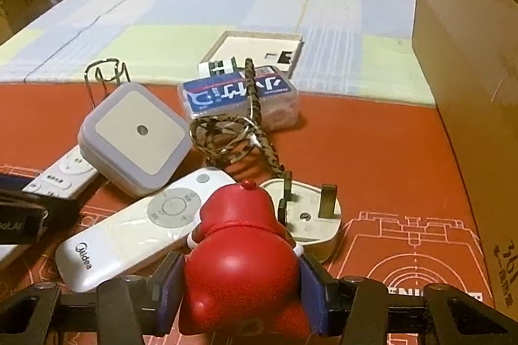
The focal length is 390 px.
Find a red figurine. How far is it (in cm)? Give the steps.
Position in the image: (240, 269)
Edge pixels: (189, 256), (297, 259)
Apparent span = sqrt((297 - 189)^2 + (259 - 256)^2) = 108 px
Physical span ≈ 3.6 cm
Distance from the camera = focal length * physical span / apparent span = 390 * 3.6 / 108 = 13.0 cm
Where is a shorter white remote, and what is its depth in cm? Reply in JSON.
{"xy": [136, 236], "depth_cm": 20.9}
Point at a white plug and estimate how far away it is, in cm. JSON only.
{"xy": [308, 211], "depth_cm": 20.4}
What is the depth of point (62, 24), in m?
0.517
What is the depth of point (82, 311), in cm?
8.5
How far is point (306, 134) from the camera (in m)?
0.288
